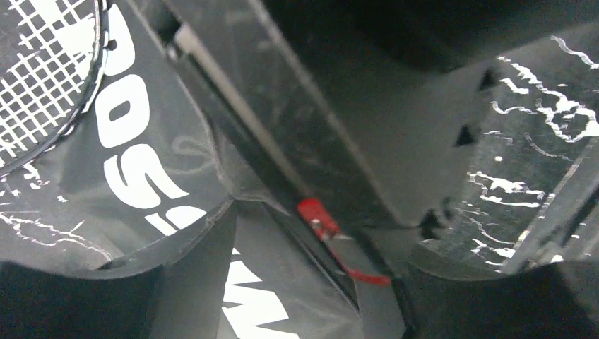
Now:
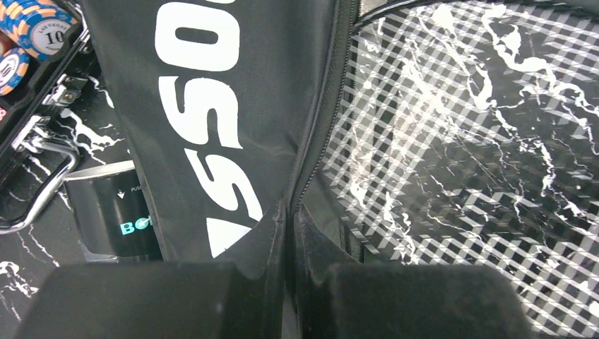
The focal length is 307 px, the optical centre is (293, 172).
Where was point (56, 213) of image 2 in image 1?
out of view
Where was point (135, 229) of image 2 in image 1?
out of view
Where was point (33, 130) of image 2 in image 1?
out of view
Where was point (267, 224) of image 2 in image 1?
on the gripper
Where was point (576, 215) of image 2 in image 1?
[509, 190]
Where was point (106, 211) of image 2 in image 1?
out of view
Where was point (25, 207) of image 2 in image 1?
out of view
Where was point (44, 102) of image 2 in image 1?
out of view
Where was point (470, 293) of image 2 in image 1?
on the gripper
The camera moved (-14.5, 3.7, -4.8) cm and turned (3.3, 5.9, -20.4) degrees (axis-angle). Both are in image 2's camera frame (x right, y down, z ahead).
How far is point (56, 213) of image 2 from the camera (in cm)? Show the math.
In image 1: out of view, so can't triangulate
Depth ≈ 27.6 cm
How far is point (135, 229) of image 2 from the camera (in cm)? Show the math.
In image 1: out of view, so can't triangulate
Depth ≈ 21.8 cm
